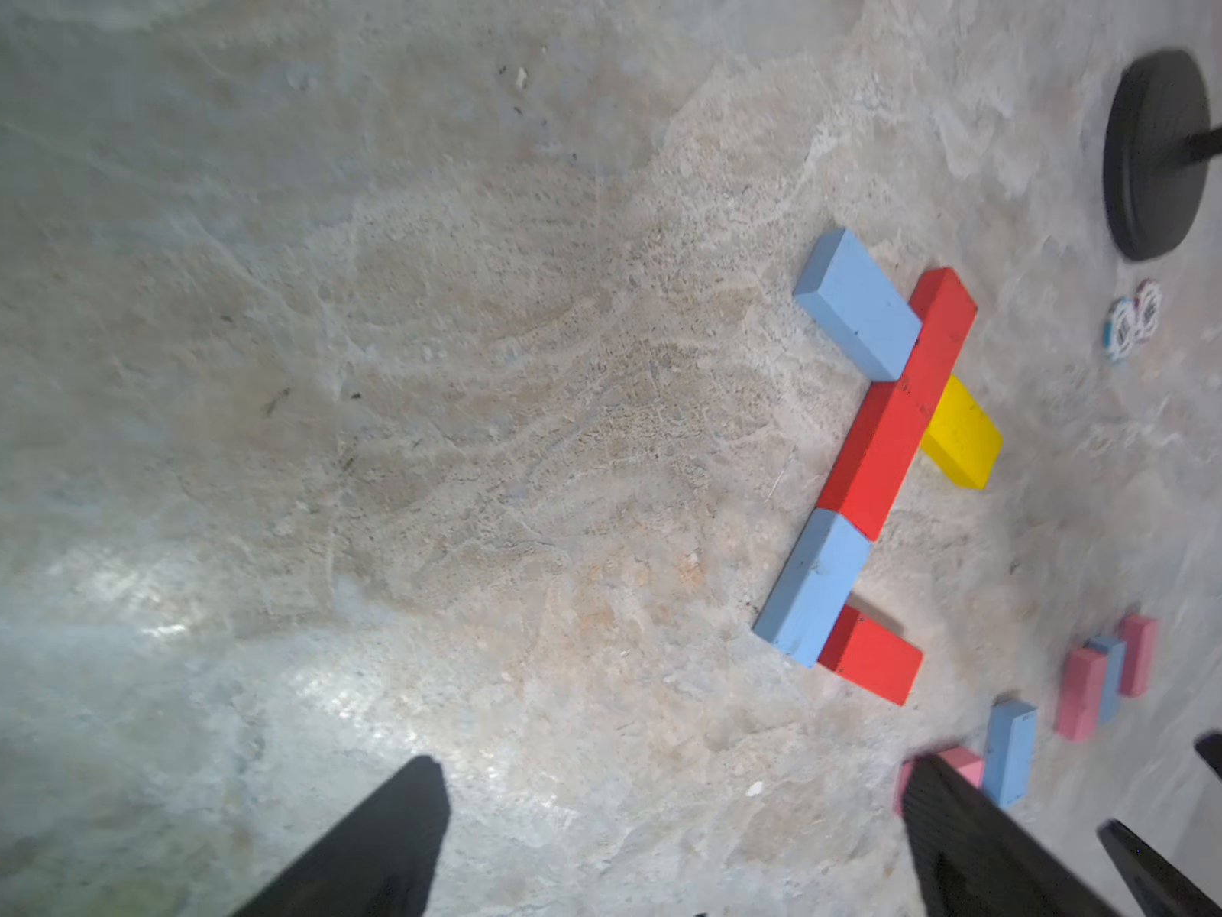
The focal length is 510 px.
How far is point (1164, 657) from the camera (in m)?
0.443
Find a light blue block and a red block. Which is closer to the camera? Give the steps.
Light blue block: pixel (1011, 720), depth ≈ 31.1 cm
Red block: pixel (863, 485), depth ≈ 21.4 cm
Depths: 21.4 < 31.1
Closer to the camera: red block
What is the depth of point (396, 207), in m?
0.132
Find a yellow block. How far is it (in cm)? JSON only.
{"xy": [960, 441], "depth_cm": 24.5}
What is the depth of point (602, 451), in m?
0.168
